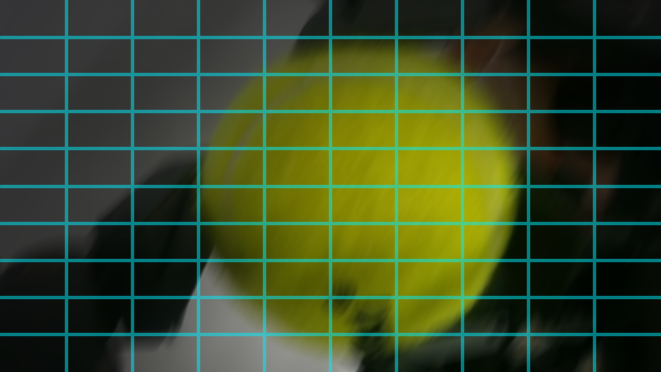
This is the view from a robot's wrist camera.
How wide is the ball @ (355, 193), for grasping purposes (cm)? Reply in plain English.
I'd put it at 6.8 cm.

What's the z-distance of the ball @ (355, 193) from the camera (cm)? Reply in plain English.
Looks like 7.3 cm.

